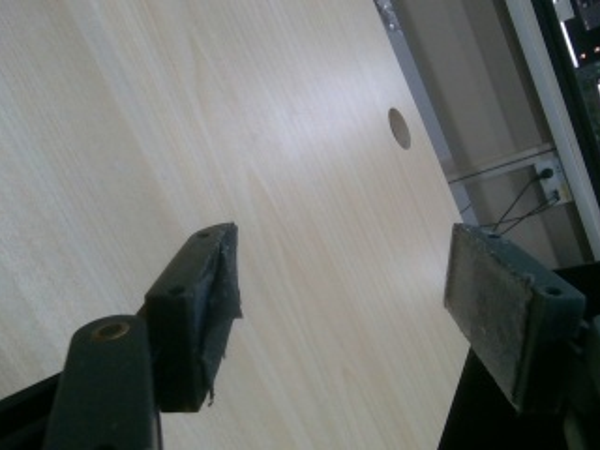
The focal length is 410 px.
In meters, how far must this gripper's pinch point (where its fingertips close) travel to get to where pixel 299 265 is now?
0.158

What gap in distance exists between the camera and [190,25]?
0.805 ft

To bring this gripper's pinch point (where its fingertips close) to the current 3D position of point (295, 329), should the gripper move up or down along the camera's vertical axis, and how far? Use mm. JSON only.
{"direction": "down", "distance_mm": 58}

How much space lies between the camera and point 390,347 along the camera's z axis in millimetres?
334

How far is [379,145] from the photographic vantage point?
416 mm

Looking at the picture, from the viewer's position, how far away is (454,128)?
183.9 cm

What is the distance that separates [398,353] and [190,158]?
235 mm

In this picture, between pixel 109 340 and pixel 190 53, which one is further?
pixel 190 53

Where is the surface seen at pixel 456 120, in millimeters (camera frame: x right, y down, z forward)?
(705, -469, 1822)

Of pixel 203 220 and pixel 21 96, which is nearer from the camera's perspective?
pixel 21 96

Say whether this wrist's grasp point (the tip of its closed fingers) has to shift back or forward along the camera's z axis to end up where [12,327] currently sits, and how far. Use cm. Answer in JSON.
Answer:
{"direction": "forward", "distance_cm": 3.0}

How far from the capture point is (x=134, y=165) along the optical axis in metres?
0.194

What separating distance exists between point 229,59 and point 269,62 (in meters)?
0.041

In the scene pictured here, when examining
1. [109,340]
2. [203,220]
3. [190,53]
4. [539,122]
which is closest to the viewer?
[109,340]

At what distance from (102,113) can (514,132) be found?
1.854 metres

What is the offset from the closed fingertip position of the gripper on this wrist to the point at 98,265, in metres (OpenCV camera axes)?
(-0.094, 0.010, 0.058)

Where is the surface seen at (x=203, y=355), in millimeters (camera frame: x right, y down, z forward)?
(-17, 23, 73)

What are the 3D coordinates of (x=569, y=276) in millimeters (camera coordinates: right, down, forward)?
(903, 173, 1348)

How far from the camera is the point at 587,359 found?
2.55 inches

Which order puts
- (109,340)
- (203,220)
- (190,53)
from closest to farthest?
1. (109,340)
2. (203,220)
3. (190,53)

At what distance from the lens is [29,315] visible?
0.483ft

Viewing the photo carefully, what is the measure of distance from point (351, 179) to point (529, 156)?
1.651 metres

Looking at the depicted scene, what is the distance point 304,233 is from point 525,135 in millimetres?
1740

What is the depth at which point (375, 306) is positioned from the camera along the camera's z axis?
33.1cm

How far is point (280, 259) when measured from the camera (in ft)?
0.841

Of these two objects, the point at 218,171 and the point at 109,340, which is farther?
the point at 218,171

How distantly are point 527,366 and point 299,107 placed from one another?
0.895ft
